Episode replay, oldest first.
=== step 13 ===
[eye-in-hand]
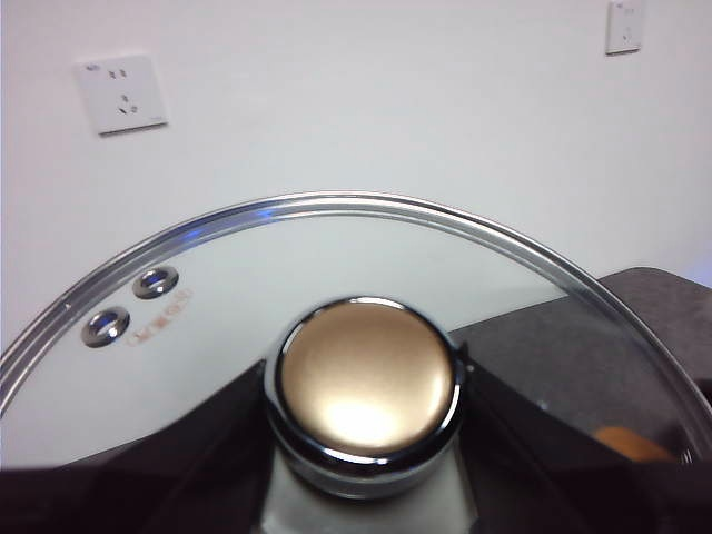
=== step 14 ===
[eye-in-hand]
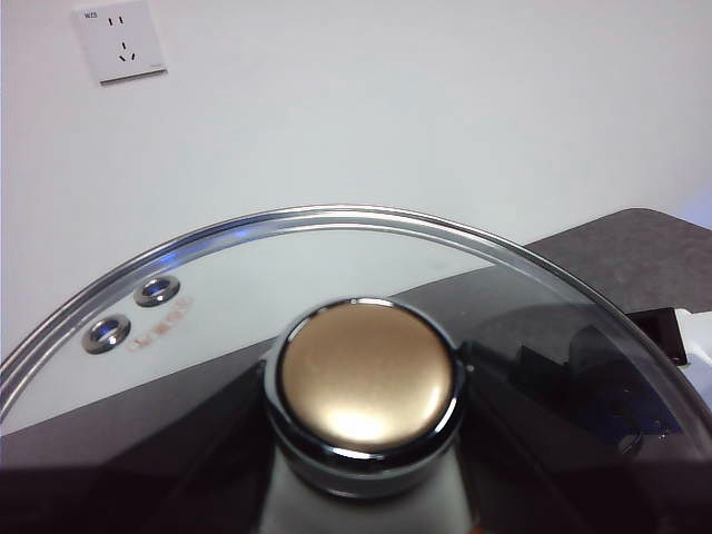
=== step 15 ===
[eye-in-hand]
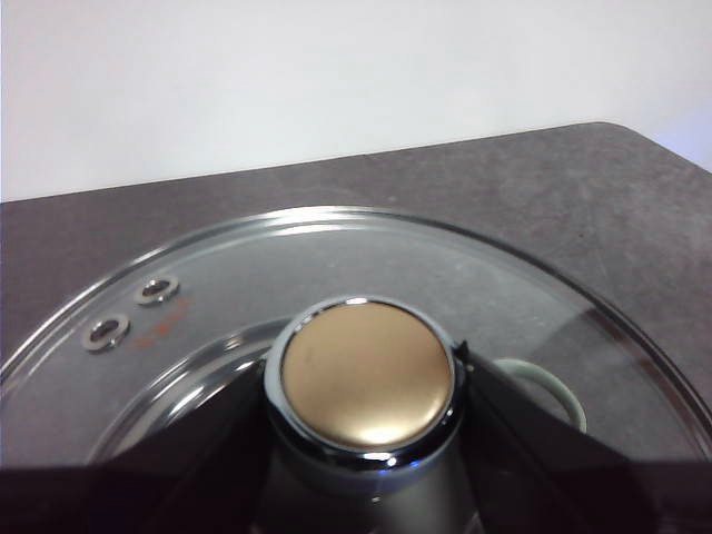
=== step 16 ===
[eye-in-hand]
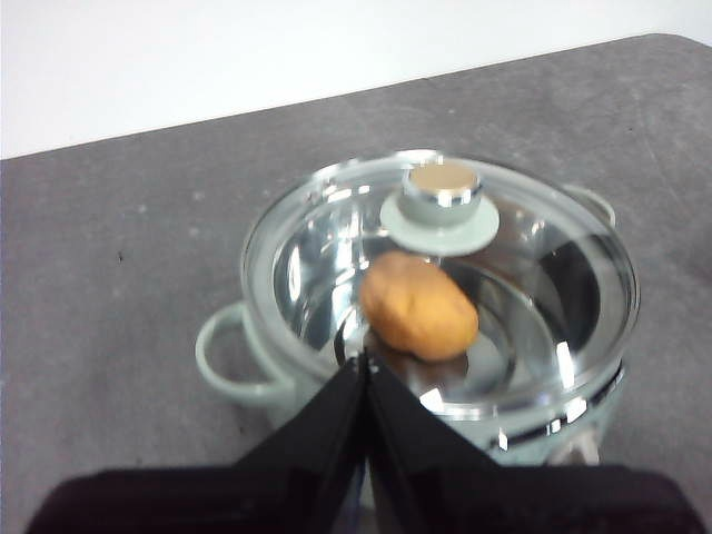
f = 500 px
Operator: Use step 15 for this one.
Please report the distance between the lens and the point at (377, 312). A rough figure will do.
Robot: 4 inches.
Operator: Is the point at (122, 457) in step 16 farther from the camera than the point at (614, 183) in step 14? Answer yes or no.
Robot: No.
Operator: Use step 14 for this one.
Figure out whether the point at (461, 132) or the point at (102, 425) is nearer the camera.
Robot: The point at (102, 425).
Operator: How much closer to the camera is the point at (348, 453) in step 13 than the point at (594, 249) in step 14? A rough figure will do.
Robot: 37 inches.
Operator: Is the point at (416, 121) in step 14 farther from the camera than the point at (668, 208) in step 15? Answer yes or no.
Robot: Yes.
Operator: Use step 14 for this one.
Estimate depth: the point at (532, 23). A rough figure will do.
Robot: 34 inches.
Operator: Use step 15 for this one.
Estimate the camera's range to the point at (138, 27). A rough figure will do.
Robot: 22 inches.
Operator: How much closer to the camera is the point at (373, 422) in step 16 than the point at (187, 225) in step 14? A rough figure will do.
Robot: 27 inches.
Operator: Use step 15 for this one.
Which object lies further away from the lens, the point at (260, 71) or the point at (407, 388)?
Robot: The point at (260, 71).
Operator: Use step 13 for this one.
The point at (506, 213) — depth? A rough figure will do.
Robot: 37 inches.
